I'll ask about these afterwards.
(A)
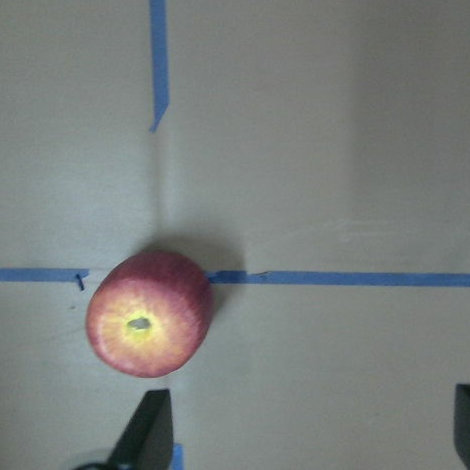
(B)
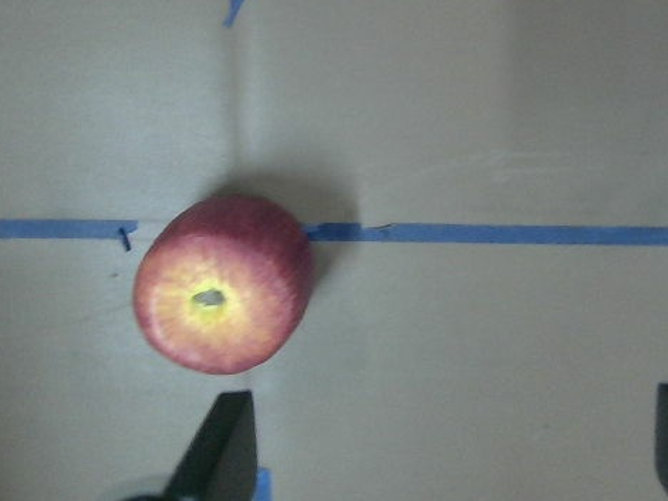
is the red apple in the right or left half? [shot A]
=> Left.
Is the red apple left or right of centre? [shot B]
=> Left.
